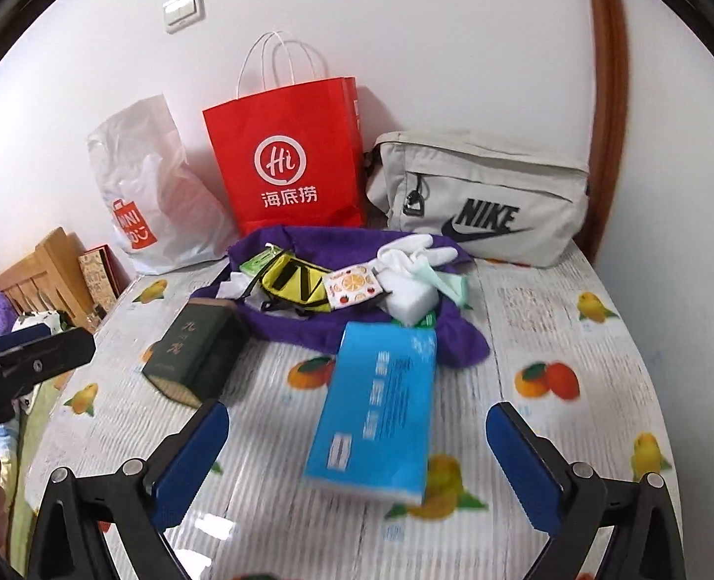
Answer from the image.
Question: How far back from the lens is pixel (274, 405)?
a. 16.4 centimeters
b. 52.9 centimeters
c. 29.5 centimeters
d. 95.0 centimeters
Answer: c. 29.5 centimeters

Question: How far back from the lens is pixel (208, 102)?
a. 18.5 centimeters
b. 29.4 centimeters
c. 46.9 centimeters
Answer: c. 46.9 centimeters

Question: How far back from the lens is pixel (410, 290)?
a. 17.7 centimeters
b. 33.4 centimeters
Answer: b. 33.4 centimeters

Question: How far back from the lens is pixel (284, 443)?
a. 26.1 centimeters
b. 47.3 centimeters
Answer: a. 26.1 centimeters

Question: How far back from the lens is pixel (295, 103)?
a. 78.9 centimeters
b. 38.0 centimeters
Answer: b. 38.0 centimeters

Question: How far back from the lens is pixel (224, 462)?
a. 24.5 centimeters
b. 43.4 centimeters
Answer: a. 24.5 centimeters

